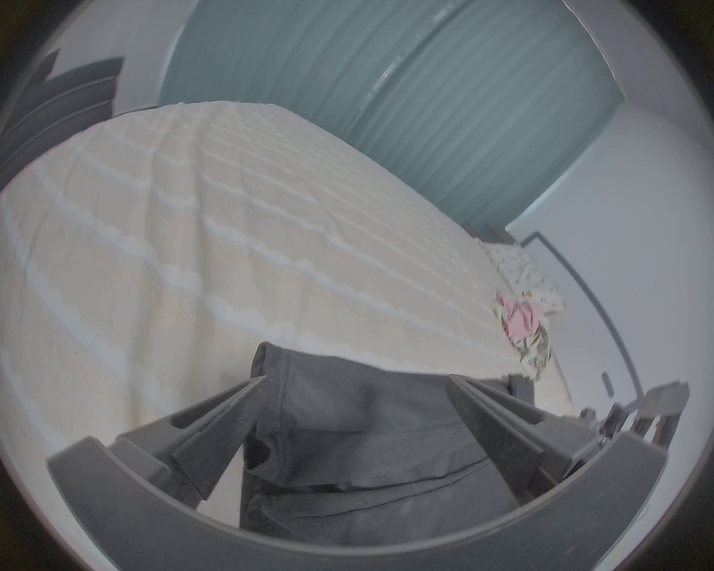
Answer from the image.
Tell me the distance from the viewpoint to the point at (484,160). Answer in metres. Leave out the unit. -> 1.162
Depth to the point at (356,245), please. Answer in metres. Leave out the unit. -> 0.287
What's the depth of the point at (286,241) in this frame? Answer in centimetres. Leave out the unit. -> 20.9
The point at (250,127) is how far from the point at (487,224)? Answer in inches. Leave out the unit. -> 78.0
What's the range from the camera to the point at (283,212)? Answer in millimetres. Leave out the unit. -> 236
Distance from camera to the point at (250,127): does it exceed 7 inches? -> Yes
